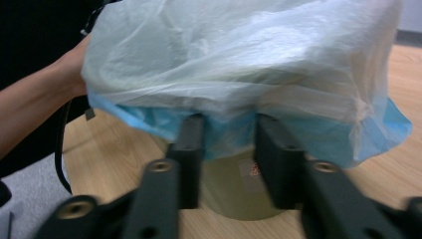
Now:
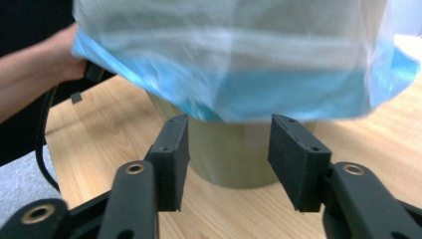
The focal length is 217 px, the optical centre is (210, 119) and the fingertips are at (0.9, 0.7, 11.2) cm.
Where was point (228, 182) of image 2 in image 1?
[231, 213]
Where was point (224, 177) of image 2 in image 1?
[228, 208]
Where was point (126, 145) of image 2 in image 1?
[136, 168]
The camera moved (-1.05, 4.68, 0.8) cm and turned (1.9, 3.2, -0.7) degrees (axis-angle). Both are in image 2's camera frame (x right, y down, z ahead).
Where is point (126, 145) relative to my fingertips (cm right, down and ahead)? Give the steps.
In image 1: (136, 168)
Lens distortion: small
Corrected for the turn = (136, 168) rotated by (-1.9, -3.2, 0.7) degrees = (121, 176)
Disparity in y = 176 - 145 = 31 px
Pixels from centre = 176 - 119 = 57 px
Depth = (focal length * move down - pixels from centre * move ahead) / disparity = (217 * 4.68 - 57 * 0.8) / 31 = (1015.56 - 45.6) / 31 = 969.96 / 31 = 31.3 cm
Right of the camera = (x - centre x) * depth / focal length = (126 - 210) * 31.3 / 217 = -12.1 cm
Down from the camera = (y - centre y) * depth / focal length = (145 - 119) * 31.3 / 217 = 3.8 cm
Offset = (right, down, depth) - fingertips = (-12.1, 3.8, 31.3) - (0.9, 0.7, 11.2) = (-13.0, 3.1, 20.1) cm
Between the fingers? no
